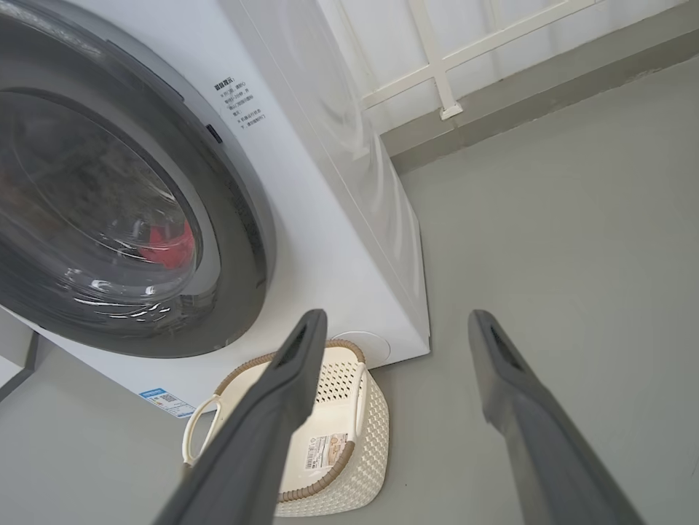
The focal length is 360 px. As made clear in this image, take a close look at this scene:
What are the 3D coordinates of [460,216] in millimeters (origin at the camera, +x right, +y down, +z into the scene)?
(268, -109, 837)

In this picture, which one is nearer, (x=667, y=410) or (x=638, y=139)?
(x=667, y=410)

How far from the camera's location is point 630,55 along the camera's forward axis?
0.84 m

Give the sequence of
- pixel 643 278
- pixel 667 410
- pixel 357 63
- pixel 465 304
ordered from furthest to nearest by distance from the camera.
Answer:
pixel 357 63 → pixel 465 304 → pixel 643 278 → pixel 667 410

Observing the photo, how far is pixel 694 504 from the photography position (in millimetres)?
306

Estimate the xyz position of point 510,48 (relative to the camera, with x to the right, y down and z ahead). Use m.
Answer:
(0.512, -0.685, 1.082)

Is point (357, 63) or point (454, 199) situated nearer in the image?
point (454, 199)

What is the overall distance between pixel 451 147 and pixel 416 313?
2.261ft

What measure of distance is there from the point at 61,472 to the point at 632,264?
4.263 feet

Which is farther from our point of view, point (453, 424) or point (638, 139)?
point (638, 139)

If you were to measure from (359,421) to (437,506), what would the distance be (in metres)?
0.15

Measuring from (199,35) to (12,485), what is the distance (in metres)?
1.26

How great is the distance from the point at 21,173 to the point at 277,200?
0.37 metres

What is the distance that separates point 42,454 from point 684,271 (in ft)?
4.93

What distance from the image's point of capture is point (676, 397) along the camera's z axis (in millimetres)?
375

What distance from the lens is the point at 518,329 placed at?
1.795ft

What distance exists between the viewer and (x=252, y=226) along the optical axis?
38.9 centimetres

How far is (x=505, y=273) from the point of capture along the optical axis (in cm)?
64.2

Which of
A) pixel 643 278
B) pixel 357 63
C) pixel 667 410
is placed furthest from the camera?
pixel 357 63

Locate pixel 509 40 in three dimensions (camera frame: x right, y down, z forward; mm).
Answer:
(458, -638, 970)

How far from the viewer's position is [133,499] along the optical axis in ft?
2.35

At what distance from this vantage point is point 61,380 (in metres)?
1.28

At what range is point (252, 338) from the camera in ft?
1.94
